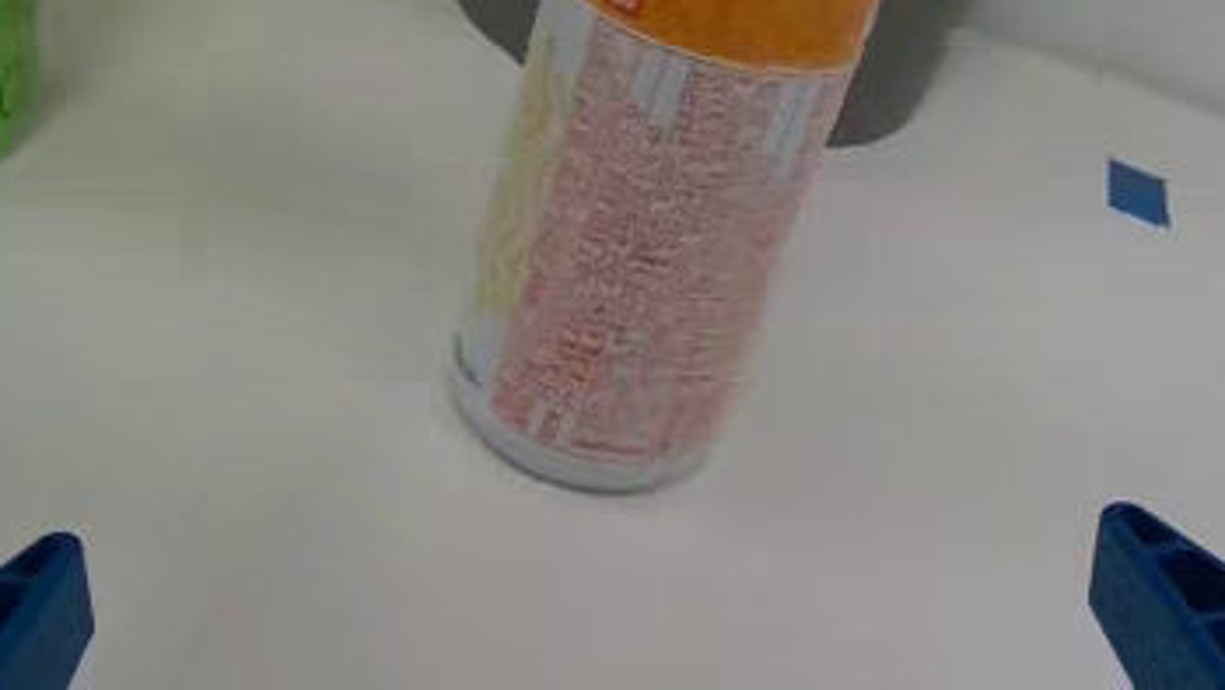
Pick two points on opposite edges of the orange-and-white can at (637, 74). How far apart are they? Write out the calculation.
Physical span ≈ 5.0 cm
Endpoints: (528, 42), (830, 132)
Apparent span = √((830 − 528)² + (132 − 42)²) = 315 px
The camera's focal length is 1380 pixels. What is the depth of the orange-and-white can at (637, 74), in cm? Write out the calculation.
Distance from the camera = focal length × physical span / apparent span = 1380 × 5.0 / 315 = 21.9 cm
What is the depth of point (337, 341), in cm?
26.4
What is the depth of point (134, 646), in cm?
19.4
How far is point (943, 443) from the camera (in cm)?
28.5
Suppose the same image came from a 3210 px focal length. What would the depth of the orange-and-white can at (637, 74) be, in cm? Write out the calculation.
Distance from the camera = focal length × physical span / apparent span = 3210 × 5.0 / 315 = 51.0 cm
